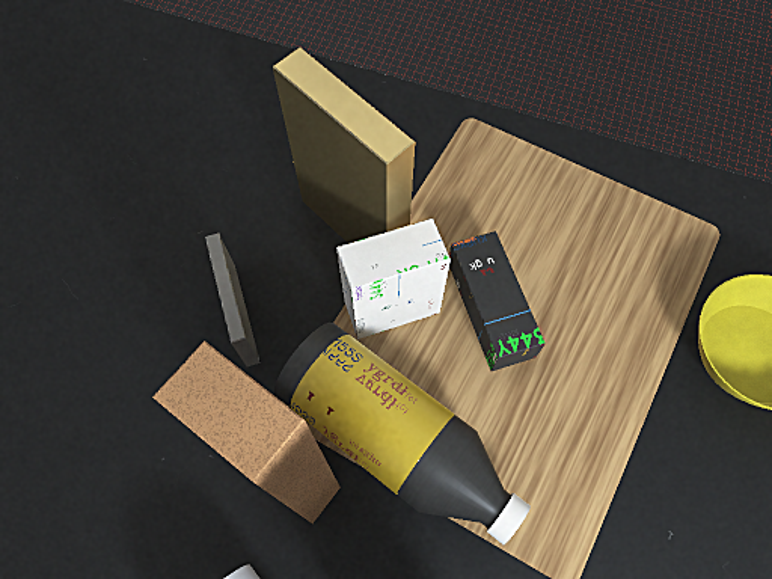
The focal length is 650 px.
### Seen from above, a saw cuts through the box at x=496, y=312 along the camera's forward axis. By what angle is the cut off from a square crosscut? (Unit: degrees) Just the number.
72

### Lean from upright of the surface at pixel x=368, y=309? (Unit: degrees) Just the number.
0

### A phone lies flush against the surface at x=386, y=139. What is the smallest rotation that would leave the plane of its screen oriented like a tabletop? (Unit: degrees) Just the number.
0

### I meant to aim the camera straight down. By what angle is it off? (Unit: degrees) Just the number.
24

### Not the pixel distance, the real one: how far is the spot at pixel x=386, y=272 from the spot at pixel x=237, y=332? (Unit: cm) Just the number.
11.2

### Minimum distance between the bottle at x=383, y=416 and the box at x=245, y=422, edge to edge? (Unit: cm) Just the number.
1.8

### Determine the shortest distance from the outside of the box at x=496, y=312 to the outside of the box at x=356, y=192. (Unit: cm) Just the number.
3.2

